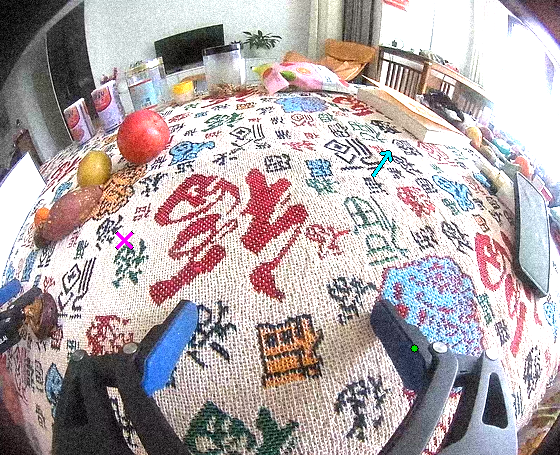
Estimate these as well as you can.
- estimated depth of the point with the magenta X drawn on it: 142 mm
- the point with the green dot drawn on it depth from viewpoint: 64 mm
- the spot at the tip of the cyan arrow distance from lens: 213 mm
